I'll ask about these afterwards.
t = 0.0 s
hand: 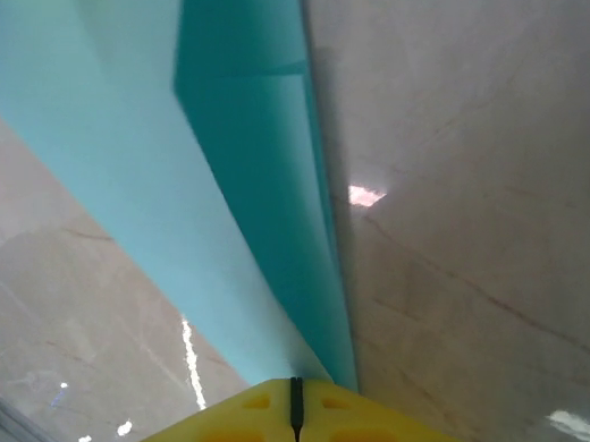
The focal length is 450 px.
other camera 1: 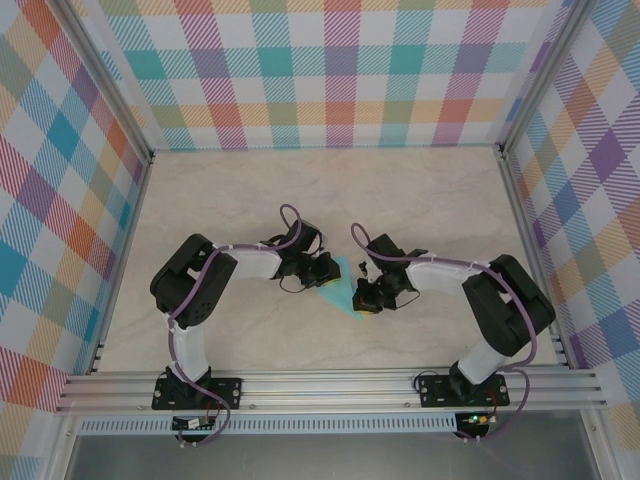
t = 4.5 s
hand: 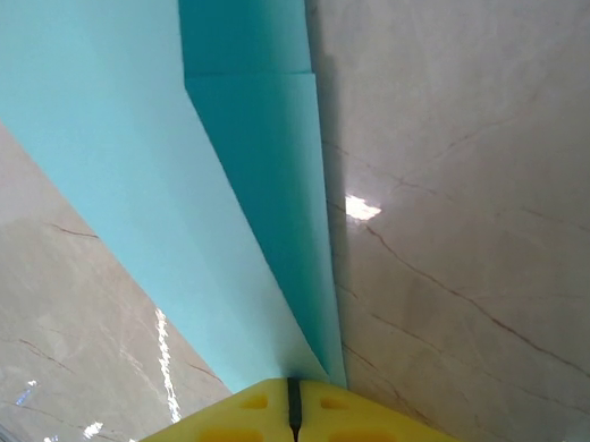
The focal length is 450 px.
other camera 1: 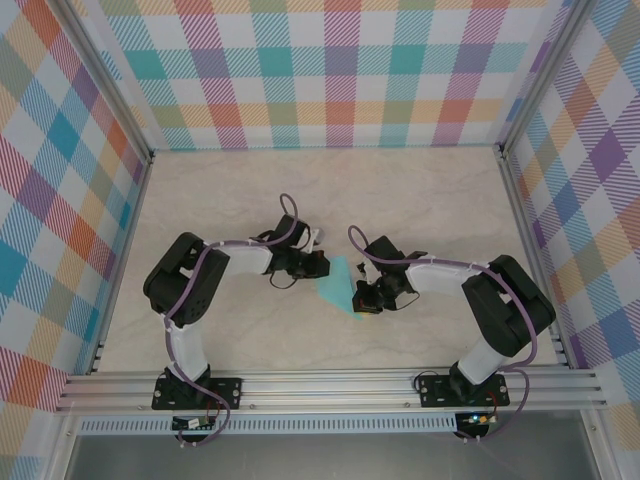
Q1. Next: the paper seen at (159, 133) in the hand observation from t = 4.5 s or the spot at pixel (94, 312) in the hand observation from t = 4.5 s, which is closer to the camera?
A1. The paper seen at (159, 133) in the hand observation from t = 4.5 s

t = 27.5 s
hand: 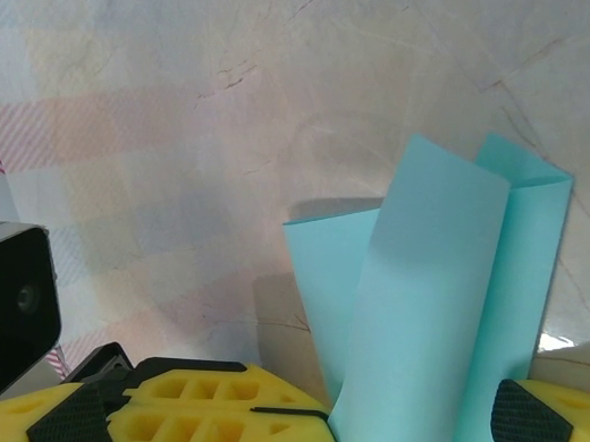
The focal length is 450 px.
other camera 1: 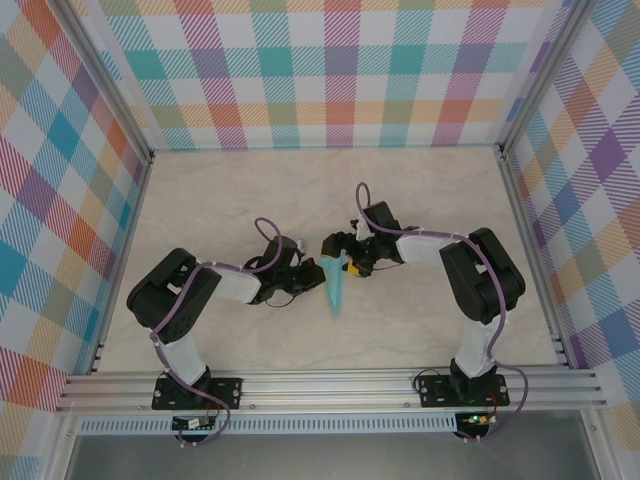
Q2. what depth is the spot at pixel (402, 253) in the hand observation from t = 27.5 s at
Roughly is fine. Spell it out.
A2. Nine centimetres

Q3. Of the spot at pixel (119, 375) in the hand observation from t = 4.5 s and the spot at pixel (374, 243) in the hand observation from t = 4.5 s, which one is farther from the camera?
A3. The spot at pixel (119, 375) in the hand observation from t = 4.5 s

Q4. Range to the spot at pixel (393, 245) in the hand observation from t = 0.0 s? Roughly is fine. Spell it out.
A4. Seven centimetres

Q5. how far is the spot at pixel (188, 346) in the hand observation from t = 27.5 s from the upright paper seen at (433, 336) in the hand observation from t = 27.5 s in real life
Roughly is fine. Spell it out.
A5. Seventeen centimetres

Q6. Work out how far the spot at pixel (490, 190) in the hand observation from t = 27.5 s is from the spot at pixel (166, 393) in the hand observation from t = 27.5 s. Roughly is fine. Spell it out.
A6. Twelve centimetres

